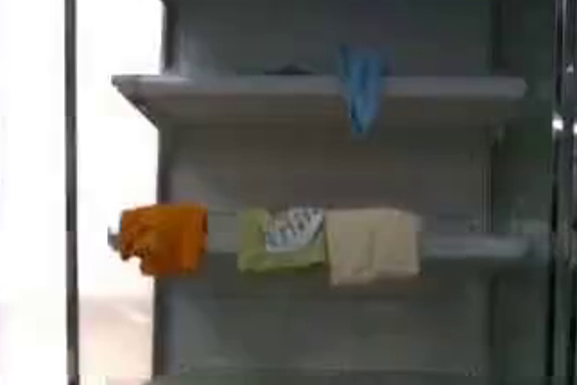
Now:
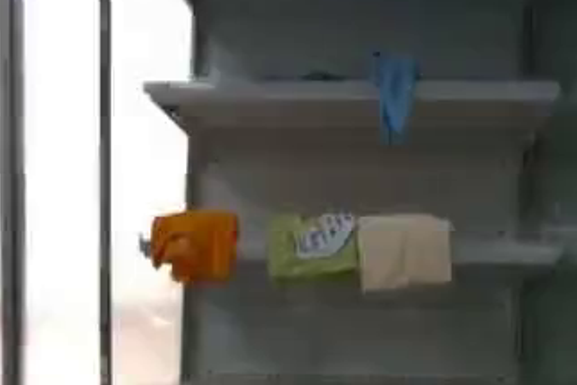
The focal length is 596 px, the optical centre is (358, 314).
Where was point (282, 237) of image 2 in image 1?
[251, 231]
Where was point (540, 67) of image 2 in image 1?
[507, 63]
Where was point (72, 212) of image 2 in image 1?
[42, 206]
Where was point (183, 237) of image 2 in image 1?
[152, 230]
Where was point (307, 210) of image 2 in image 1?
[276, 204]
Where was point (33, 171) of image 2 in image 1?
[1, 164]
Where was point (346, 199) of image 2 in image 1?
[316, 194]
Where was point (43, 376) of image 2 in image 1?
[14, 373]
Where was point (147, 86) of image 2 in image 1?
[116, 79]
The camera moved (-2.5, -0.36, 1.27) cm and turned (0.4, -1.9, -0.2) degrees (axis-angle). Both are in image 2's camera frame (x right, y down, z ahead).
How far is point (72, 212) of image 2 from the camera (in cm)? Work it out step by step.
Same point in image 1: (42, 206)
Lens distortion: small
Corrected for the turn = (42, 206) rotated by (-0.4, 1.9, 0.2) degrees = (68, 211)
Parallax in x = 68 - 72 = -4 px, too small to triangulate
Estimated depth ~ 190.6 cm
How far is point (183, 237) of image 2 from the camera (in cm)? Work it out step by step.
Same point in image 1: (152, 230)
Lens distortion: small
Corrected for the turn = (152, 230) rotated by (-0.4, 1.9, 0.2) degrees = (174, 234)
Parallax in x = 174 - 183 = -9 px, too small to triangulate
Estimated depth ~ 125.0 cm
